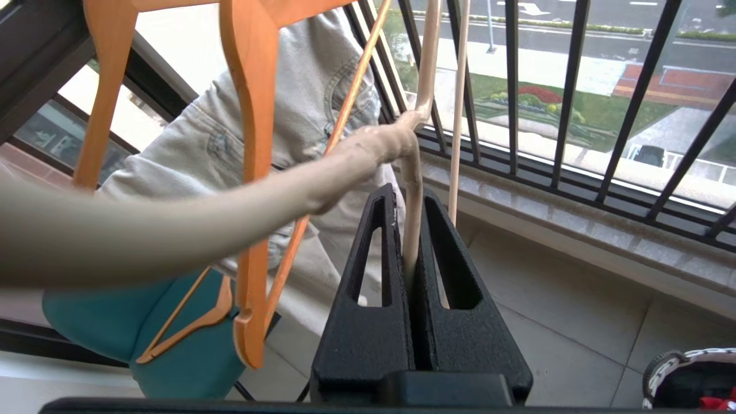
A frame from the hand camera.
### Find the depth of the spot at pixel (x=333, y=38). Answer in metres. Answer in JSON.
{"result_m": 0.548}

